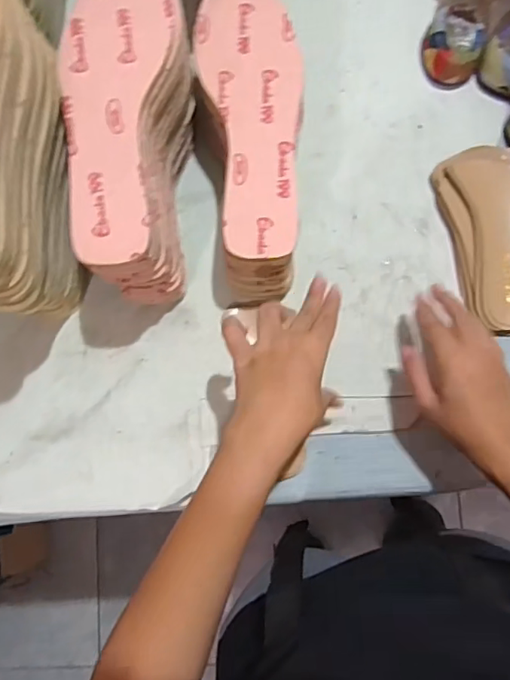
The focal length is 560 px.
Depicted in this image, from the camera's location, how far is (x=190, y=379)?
52.0 centimetres

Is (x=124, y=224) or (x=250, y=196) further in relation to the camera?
(x=250, y=196)

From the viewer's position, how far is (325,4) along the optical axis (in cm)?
58.0

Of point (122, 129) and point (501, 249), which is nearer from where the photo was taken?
point (122, 129)

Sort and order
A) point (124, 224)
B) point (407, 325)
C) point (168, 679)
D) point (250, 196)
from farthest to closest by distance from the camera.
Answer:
point (407, 325)
point (250, 196)
point (124, 224)
point (168, 679)

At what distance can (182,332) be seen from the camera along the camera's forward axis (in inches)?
20.97

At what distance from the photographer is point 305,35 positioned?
0.58 metres

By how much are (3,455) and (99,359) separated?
126 millimetres

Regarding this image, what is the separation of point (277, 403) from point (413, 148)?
0.31 m

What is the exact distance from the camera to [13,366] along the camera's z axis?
0.55 meters

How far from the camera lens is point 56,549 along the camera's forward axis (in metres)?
1.25

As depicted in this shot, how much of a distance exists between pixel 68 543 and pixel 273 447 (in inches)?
42.01

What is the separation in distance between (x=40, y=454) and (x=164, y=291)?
19.0cm

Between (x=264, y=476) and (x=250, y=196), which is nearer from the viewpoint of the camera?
(x=264, y=476)

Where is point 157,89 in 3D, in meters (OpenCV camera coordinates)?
(-0.073, -0.188, 0.429)

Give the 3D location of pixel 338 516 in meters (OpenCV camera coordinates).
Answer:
(0.183, 0.385, 1.206)

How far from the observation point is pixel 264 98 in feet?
1.53

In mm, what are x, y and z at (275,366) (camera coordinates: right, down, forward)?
(14, 18, 384)

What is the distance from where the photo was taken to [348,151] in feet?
1.78

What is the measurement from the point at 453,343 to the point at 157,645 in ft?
0.96

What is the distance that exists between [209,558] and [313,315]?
0.19 meters

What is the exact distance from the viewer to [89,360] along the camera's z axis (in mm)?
537

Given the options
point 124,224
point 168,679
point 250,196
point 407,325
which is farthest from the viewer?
point 407,325
